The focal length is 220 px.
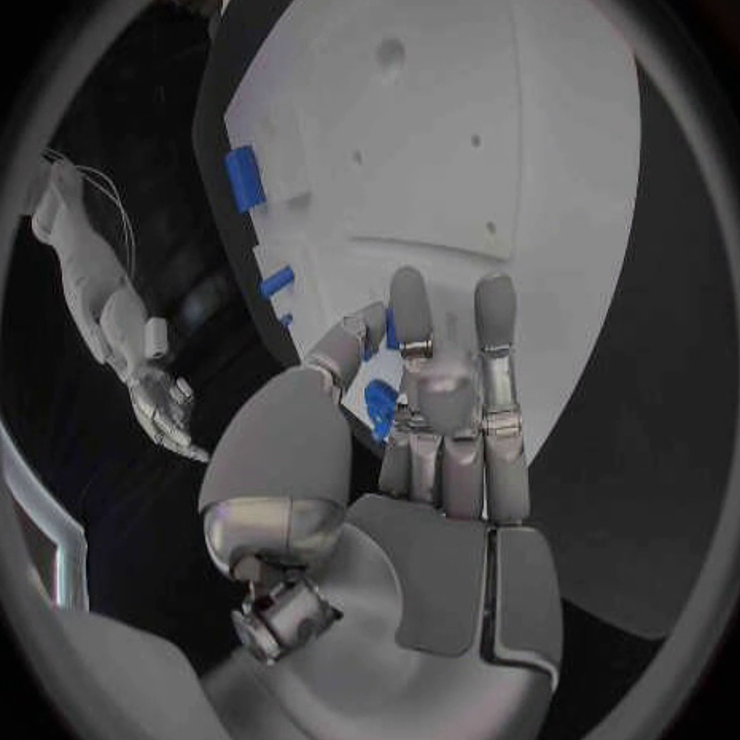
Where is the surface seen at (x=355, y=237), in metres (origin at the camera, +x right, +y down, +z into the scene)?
(-0.010, -0.072, 0.138)

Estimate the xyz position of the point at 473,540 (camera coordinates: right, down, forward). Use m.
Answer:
(0.035, 0.047, 0.061)

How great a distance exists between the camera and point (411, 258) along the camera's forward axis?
0.118m

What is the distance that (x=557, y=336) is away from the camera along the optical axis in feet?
0.275

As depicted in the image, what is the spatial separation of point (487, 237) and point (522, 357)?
2.20 inches

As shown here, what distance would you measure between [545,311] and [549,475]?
0.113 metres

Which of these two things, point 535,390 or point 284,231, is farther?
point 284,231

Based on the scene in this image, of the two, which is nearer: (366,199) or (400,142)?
(400,142)

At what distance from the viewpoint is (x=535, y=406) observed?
11.0 centimetres

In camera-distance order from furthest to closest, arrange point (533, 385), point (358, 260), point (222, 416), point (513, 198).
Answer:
point (222, 416)
point (358, 260)
point (533, 385)
point (513, 198)

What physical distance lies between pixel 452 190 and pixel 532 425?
121 mm

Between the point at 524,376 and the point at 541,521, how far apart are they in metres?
0.145

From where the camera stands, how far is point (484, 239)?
84 mm

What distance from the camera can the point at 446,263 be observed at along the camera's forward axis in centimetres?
10.6

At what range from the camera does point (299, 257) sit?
194 millimetres

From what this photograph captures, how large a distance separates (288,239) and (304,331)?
4.15 inches

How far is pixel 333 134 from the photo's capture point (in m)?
0.102

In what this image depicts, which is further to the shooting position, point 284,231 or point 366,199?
point 284,231

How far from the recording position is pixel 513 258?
0.083 meters

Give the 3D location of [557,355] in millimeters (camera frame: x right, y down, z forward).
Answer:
(97, -6, 88)

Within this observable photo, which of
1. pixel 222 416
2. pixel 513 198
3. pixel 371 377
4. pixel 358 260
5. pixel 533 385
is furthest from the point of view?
pixel 222 416

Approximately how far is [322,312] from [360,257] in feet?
0.284

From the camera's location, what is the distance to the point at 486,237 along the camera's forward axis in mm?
83
